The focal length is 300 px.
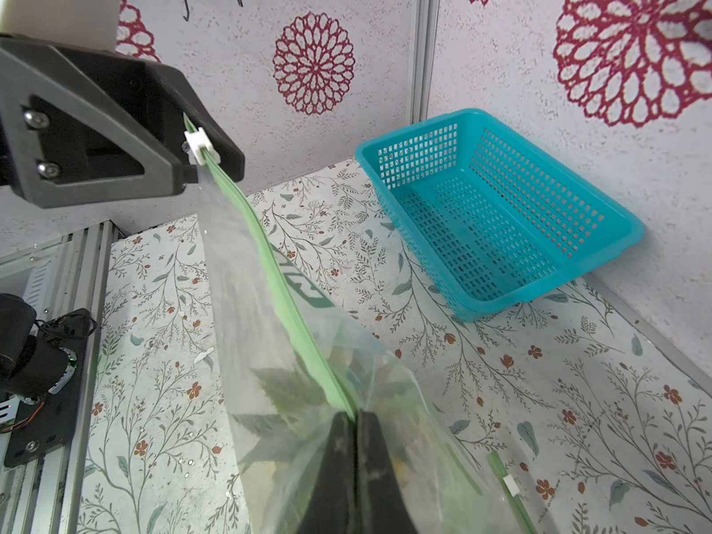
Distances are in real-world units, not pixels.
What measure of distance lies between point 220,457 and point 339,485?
37.3cm

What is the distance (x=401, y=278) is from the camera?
1.590ft

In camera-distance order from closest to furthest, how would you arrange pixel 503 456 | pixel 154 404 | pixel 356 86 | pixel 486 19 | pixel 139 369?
pixel 503 456
pixel 154 404
pixel 139 369
pixel 486 19
pixel 356 86

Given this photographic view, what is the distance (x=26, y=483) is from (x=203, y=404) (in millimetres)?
208

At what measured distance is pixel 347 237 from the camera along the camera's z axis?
547 millimetres

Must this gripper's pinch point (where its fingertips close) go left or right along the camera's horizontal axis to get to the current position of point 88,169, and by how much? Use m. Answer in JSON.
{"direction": "left", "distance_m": 0.127}

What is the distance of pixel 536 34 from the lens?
0.431 meters

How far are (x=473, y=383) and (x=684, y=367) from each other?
261 mm

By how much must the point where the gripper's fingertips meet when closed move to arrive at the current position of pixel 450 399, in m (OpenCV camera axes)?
(0.118, 0.105, 0.280)

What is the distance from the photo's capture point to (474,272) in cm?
47.6

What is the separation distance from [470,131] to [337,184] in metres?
0.280

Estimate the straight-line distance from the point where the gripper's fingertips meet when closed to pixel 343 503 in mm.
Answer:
32

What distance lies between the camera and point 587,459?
328mm

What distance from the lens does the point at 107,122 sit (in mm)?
122

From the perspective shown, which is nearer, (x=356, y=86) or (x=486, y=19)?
(x=486, y=19)

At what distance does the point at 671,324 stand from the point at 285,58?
735mm

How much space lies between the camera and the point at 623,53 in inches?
13.75

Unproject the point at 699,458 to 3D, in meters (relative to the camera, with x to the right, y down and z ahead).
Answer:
(0.365, 0.189, 0.321)

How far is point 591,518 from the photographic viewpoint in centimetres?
30.1

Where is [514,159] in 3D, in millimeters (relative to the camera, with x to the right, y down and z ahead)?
(271, -172, 508)

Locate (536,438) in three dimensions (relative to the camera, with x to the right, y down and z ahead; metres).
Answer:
(0.205, 0.182, 0.343)

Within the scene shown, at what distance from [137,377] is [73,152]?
392mm

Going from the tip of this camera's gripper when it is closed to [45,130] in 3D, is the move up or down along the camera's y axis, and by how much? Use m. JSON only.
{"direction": "up", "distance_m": 0.105}

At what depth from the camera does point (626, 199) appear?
40.4 centimetres

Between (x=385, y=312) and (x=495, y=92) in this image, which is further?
(x=495, y=92)

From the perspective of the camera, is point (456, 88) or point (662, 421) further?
point (456, 88)

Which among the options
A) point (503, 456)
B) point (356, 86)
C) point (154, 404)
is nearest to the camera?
point (503, 456)
